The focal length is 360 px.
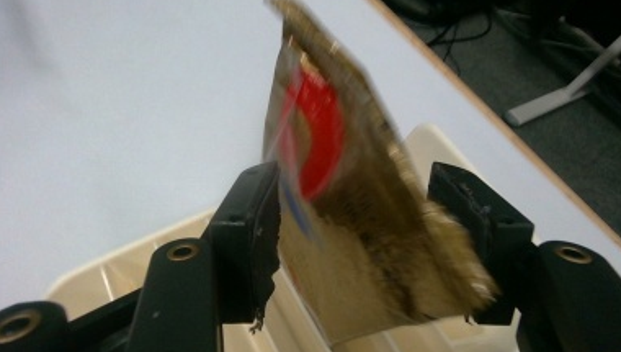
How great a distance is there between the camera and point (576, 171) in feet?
4.060

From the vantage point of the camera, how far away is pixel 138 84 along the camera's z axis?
0.314 m

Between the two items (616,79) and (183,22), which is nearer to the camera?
(183,22)

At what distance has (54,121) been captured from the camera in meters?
0.280

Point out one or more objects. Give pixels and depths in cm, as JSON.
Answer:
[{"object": "packet", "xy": [348, 200], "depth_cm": 9.9}, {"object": "tray", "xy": [95, 290], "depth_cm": 18.9}]

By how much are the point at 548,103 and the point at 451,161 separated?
1.450 meters

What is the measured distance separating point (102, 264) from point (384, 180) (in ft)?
0.565

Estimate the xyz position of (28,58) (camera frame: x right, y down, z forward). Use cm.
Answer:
(-24.3, -10.2, 30.9)

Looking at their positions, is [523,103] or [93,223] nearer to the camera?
[93,223]

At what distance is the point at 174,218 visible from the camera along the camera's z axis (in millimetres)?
254

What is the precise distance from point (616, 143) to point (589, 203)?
37.9 centimetres

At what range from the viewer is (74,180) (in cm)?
25.8

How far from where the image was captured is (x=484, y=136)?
34.8 centimetres

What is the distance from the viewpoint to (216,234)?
71 mm

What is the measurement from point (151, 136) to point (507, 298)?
27.8 cm

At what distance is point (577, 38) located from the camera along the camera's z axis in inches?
63.08

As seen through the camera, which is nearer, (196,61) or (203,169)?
(203,169)

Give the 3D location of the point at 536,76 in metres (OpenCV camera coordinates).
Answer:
(0.961, -0.424, 1.476)
